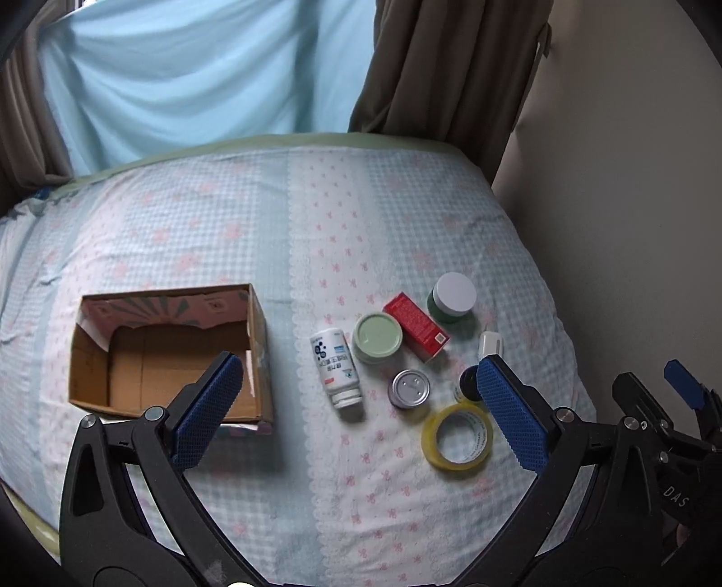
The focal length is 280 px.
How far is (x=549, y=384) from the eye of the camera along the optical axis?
38.0 centimetres

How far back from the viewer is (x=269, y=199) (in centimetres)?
53.6

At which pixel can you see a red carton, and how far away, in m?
(418, 326), 0.389 m

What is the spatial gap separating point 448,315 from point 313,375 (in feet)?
0.719

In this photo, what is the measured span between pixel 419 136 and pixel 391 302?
61.3 centimetres

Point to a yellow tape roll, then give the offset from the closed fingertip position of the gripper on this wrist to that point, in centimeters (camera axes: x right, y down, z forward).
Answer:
(457, 436), offset (13.8, 19.6, 20.5)

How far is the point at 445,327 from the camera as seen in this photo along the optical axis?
431 mm

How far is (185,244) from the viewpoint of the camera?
0.454m

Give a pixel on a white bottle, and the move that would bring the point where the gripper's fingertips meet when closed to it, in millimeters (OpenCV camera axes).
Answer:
(335, 368), offset (-33, 83, 208)

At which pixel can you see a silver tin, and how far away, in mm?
(409, 389), 342 mm

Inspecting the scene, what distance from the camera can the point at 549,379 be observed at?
1.268 ft

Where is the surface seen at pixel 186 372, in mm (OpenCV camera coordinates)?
(-262, 144, 338)

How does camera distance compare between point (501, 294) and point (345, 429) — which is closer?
point (345, 429)

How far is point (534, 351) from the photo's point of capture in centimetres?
41.5

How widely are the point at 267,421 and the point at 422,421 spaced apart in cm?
21.2

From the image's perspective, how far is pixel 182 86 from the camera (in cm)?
61.4

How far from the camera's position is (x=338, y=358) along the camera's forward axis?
1.135 feet

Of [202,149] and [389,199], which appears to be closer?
[389,199]

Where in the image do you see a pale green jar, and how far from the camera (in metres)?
(378, 337), 0.374 metres

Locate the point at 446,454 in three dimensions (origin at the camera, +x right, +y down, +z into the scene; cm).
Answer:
(11.9, 25.1, 31.9)

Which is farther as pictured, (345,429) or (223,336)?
(223,336)

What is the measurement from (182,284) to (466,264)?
1.703ft

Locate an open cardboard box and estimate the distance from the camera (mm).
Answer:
(167, 352), 346 mm
